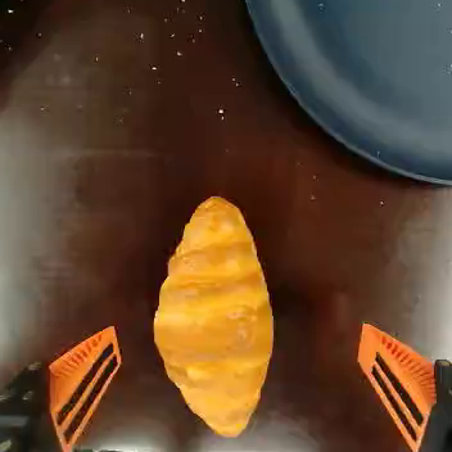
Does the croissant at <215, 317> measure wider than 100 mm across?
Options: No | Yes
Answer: No
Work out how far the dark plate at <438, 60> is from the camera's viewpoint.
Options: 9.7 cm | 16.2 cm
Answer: 16.2 cm
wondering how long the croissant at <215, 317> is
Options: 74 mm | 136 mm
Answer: 136 mm
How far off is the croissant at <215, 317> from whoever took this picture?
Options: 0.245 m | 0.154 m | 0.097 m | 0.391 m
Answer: 0.154 m
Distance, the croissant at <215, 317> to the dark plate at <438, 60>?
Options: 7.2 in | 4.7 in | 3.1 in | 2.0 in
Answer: 7.2 in
